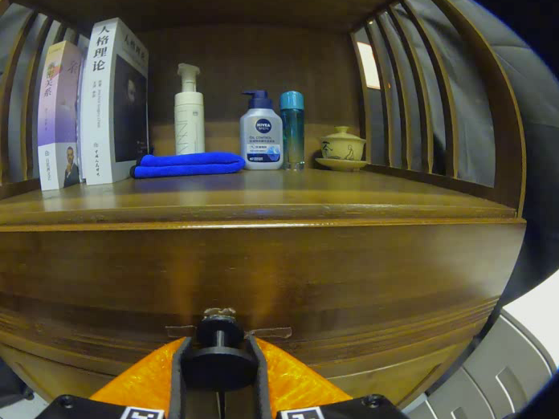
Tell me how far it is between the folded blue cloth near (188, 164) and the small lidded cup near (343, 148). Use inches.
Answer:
Roughly 9.6 inches.
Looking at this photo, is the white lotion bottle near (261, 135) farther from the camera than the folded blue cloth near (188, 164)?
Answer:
Yes
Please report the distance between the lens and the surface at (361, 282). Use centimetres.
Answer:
Somewhere near 15.2 centimetres.
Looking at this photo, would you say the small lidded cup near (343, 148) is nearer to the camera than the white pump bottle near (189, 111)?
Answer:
No
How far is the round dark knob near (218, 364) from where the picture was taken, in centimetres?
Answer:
About 9.9 centimetres.
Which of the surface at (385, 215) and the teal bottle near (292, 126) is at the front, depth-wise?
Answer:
The closer one is the surface at (385, 215).
